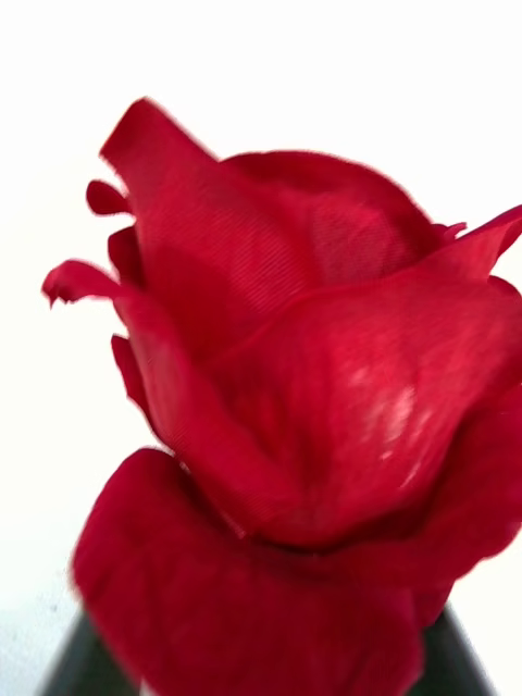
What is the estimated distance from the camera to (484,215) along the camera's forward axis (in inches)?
4.31

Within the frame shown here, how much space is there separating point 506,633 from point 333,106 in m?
0.14

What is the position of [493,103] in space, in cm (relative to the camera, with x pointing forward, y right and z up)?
(11.2, 6.3, 6.5)

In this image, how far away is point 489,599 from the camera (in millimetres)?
100

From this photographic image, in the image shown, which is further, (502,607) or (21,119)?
(21,119)

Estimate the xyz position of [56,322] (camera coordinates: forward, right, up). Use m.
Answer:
(0.114, -0.053, 0.007)

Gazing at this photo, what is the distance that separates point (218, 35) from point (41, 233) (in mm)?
75

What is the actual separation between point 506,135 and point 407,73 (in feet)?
0.10

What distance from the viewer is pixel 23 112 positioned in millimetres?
121

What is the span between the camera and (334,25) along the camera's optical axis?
0.386ft

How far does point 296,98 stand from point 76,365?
94 millimetres

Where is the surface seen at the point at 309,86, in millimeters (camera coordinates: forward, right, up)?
(116, 15, 72)

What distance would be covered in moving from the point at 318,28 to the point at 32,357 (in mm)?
120

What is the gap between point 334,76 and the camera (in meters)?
0.12

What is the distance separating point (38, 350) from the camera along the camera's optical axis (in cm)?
11.4

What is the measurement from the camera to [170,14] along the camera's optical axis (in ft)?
0.40

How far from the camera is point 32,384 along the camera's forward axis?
0.370 ft

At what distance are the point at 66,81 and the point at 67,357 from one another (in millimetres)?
80

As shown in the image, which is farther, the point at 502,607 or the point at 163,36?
the point at 163,36

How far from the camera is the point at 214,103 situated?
11.8cm
